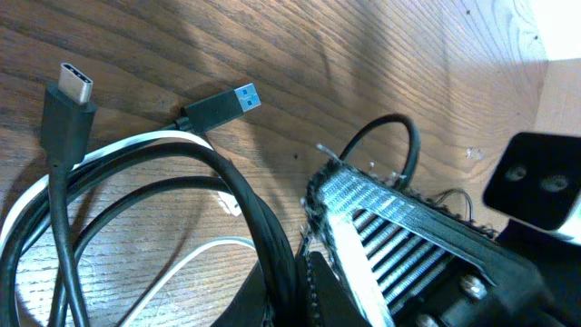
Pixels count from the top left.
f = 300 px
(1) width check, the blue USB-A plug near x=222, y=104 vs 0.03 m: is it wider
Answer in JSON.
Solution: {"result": false}
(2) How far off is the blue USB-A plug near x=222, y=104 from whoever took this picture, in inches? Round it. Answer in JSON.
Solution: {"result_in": 6}
